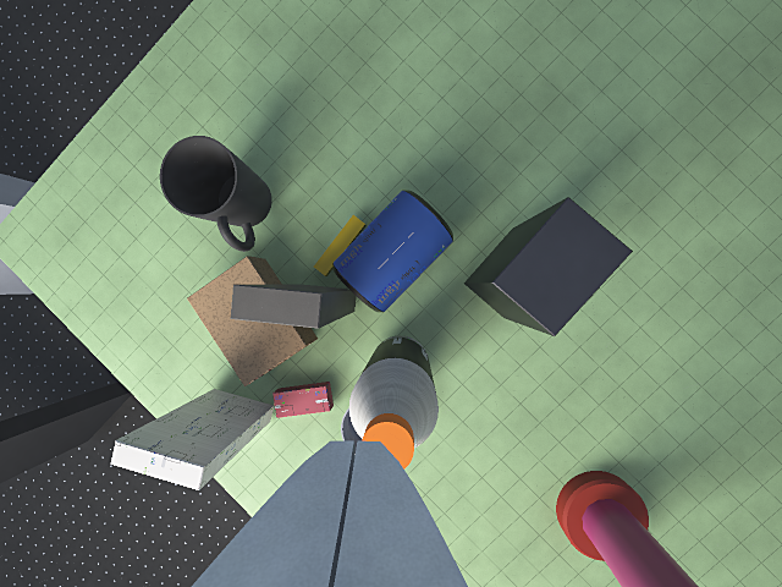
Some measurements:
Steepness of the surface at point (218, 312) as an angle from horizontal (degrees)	0 deg
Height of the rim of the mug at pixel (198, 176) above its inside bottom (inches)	3.3 inches
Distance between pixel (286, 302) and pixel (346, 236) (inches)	6.2 inches
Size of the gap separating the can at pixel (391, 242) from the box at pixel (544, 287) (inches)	1.6 inches
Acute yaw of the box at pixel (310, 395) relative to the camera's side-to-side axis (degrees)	9 deg
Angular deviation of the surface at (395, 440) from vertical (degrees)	90 deg
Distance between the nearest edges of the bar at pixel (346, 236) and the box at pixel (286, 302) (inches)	0.5 inches
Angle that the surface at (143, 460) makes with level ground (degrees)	0 deg
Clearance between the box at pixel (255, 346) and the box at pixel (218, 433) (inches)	1.2 inches
